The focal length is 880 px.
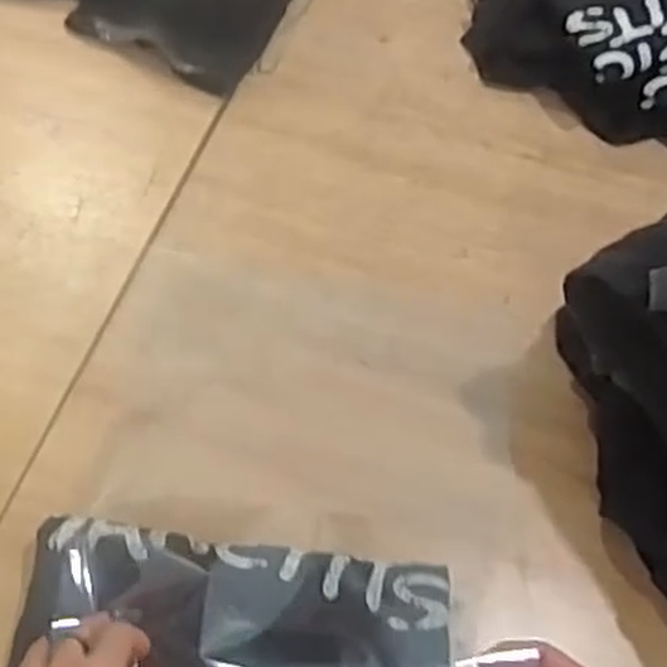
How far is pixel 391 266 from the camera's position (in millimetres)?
743

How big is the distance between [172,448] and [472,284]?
284 mm

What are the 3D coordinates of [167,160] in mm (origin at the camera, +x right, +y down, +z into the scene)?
(-152, -156, 784)

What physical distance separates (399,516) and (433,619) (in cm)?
7.9

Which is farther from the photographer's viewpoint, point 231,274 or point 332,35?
point 332,35

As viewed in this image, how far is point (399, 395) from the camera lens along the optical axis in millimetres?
677

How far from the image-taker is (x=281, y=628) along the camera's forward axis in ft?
1.82

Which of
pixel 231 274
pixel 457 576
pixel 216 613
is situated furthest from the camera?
pixel 231 274

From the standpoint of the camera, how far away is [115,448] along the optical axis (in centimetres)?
64.3

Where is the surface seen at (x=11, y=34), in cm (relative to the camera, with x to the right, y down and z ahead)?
(-32.3, -30.0, 85.1)

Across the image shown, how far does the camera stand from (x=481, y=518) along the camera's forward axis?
63.2 cm

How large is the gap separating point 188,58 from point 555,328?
0.43 meters

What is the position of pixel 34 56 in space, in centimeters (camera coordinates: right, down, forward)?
(-29.5, -27.4, 84.0)

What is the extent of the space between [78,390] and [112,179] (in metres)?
0.21

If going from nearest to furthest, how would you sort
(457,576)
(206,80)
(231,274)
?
(457,576) < (231,274) < (206,80)

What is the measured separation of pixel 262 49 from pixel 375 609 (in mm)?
553

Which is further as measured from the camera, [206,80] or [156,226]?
[206,80]

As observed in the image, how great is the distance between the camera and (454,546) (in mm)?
625

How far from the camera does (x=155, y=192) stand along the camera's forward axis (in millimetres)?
764

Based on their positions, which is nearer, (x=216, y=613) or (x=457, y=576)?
(x=216, y=613)

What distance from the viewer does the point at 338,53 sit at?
88.5cm

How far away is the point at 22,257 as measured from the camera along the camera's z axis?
2.359 feet

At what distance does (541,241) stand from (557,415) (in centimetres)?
17.5
